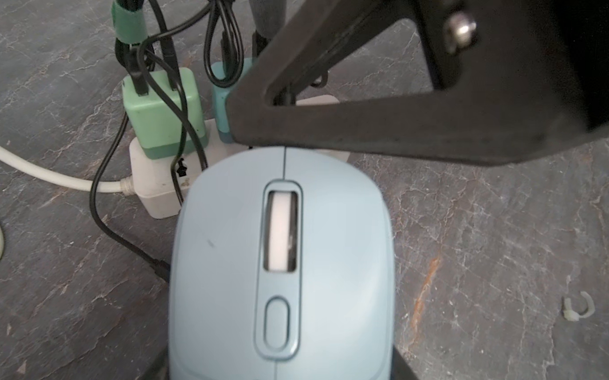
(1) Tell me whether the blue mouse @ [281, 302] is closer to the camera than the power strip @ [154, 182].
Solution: yes
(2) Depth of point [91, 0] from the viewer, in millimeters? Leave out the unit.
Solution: 288
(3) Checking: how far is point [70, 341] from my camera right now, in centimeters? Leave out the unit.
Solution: 16.1
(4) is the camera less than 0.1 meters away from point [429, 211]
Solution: no
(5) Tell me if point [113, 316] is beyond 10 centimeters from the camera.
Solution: yes
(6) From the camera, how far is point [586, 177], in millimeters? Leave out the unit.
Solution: 282
